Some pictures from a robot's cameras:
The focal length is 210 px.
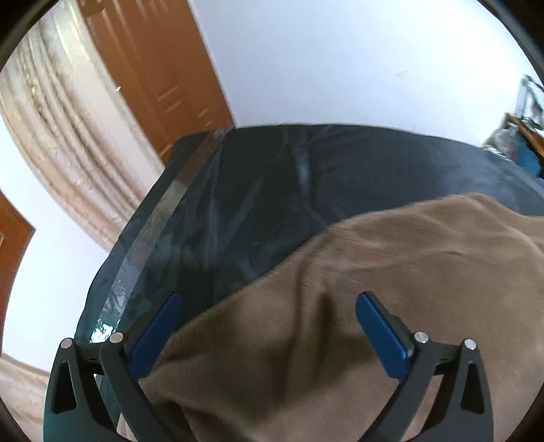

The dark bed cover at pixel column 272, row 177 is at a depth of 24.8 cm.
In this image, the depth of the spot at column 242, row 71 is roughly 110.8 cm.
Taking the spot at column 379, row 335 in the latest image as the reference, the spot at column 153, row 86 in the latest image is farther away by 69.8 cm.
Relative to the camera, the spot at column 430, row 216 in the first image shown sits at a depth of 14.5 cm.
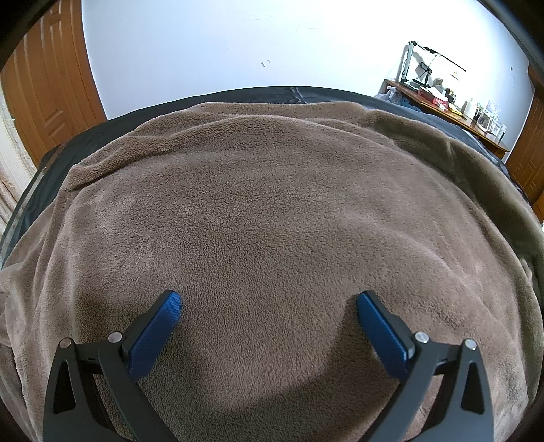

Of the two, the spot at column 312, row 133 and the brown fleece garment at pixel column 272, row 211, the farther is the spot at column 312, row 133.
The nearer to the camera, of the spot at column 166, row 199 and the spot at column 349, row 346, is the spot at column 349, row 346.
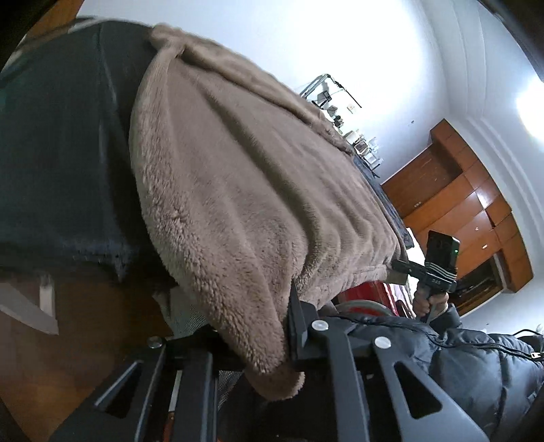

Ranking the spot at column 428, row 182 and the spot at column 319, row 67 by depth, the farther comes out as the spot at column 428, row 182.
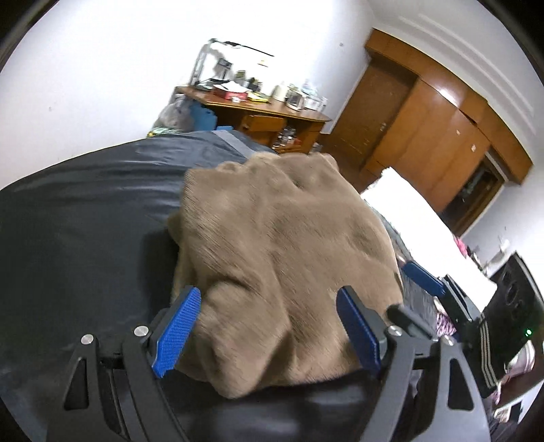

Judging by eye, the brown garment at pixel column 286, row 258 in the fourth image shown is 15.8 cm from the camera.
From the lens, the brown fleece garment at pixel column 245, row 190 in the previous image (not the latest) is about 12.9 cm away.
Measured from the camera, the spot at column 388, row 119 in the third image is 234.2 cm away.
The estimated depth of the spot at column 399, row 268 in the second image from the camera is 10.8 cm.
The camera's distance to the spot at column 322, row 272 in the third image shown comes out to 14.2 cm.
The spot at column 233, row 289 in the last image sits 12.9 cm from the camera.
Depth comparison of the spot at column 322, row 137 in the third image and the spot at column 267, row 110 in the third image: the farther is the spot at column 322, row 137 in the third image.
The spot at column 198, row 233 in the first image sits 21.8 cm from the camera.
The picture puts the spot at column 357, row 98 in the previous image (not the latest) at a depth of 192.9 cm.
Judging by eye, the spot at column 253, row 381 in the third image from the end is 8.3 cm from the camera.
